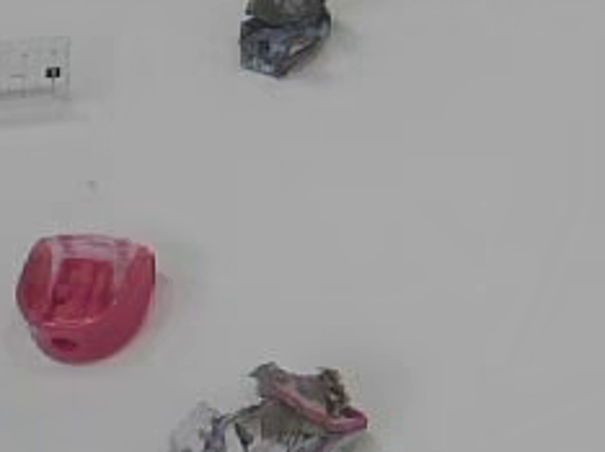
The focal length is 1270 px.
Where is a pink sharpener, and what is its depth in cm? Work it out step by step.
Pixel: (86, 285)
Opposite edges: (85, 236), (85, 362)
Span in pixels = 362 - 236 = 126 px
Physical span ≈ 4.0 cm
Depth = focal length · physical span / span in pixels = 1270 · 4.0 / 126 = 40.3 cm
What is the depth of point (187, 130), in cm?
45.3
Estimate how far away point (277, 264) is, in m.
0.417
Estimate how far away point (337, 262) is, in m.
0.418
